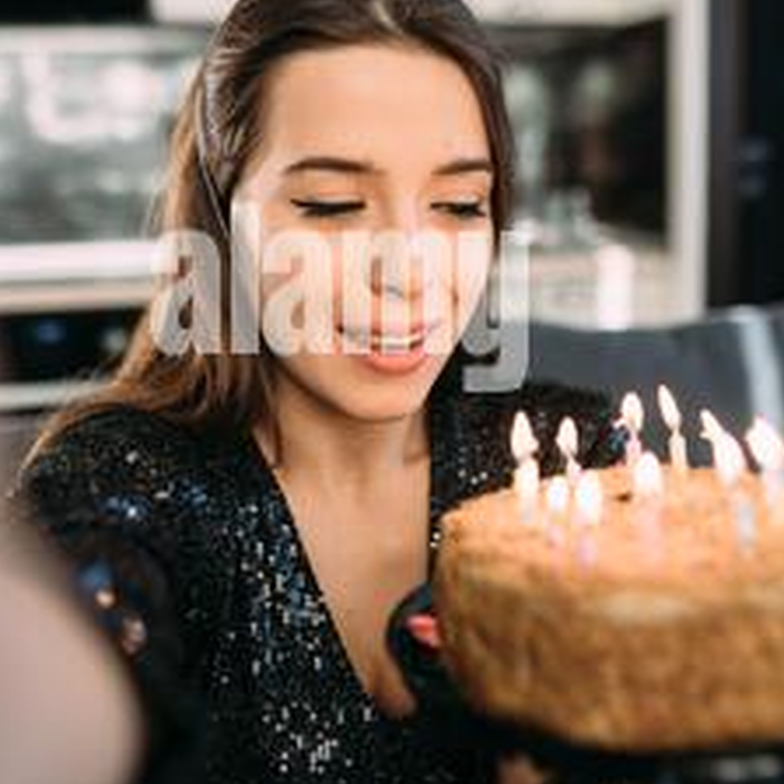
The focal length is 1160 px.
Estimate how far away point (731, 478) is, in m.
0.604
